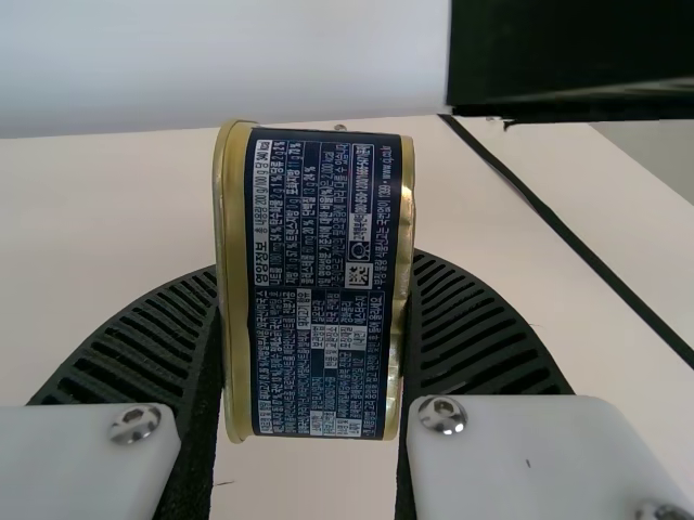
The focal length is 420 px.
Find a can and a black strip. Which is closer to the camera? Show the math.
Can: pixel (315, 205), depth ≈ 9.9 cm
Black strip: pixel (581, 249), depth ≈ 46.4 cm
Depths: 9.9 < 46.4
Answer: can
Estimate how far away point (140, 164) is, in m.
0.360
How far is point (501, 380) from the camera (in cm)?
8.1
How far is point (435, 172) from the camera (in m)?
0.479
